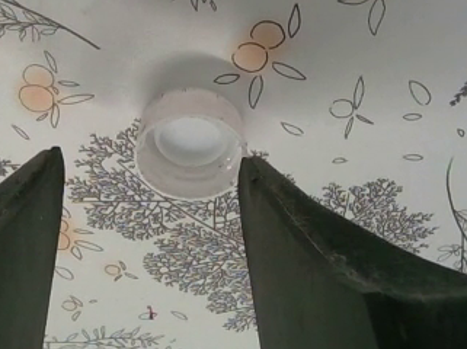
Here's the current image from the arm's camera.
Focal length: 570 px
(1) How wide is the small white bottle cap, so I know how far to open the claw? Reply in plain English.
Solution: I'd estimate 3.1 centimetres.
(2) Say the depth of the small white bottle cap. Reply in plain English.
Solution: It's about 16.8 centimetres away.
